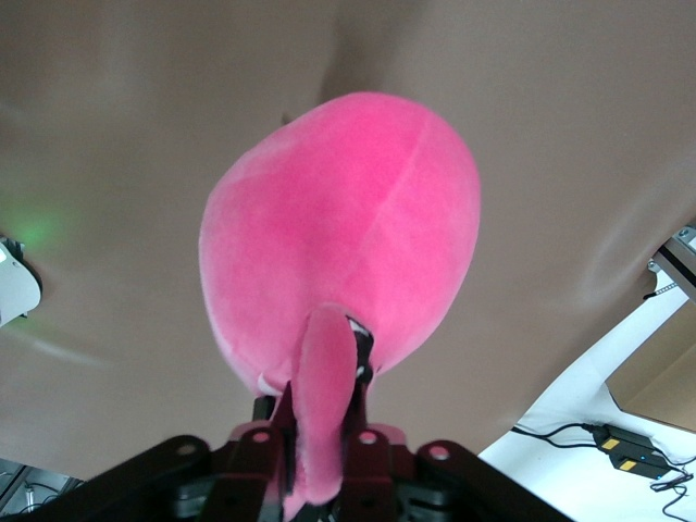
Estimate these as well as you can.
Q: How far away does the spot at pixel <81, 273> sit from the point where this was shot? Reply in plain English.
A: The distance between the lens and the spot at pixel <81, 273> is 75.7 centimeters.
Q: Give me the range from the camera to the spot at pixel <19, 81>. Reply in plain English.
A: The camera depth at the spot at pixel <19, 81> is 57.5 centimeters.
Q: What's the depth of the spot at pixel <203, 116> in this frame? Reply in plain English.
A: The spot at pixel <203, 116> sits 57.5 centimeters from the camera.
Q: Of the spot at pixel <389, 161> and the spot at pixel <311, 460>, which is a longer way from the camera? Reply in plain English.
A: When the spot at pixel <389, 161> and the spot at pixel <311, 460> are compared by camera distance, the farther is the spot at pixel <389, 161>.
